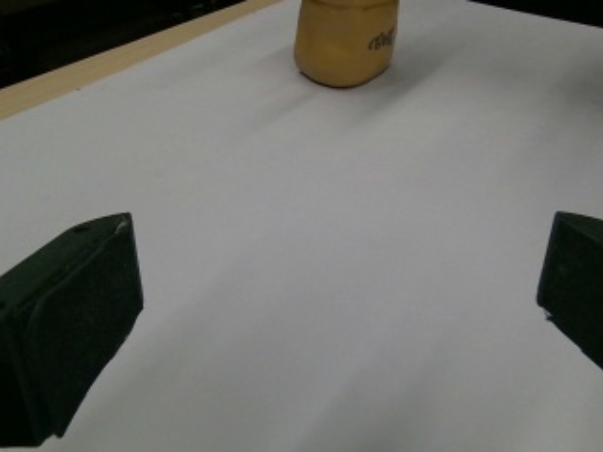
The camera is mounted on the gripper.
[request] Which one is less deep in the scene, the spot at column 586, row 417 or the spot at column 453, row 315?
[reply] the spot at column 586, row 417
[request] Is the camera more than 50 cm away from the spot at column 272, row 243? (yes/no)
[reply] no
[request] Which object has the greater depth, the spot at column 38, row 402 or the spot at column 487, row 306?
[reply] the spot at column 487, row 306
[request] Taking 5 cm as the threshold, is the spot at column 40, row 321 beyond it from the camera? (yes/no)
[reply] yes
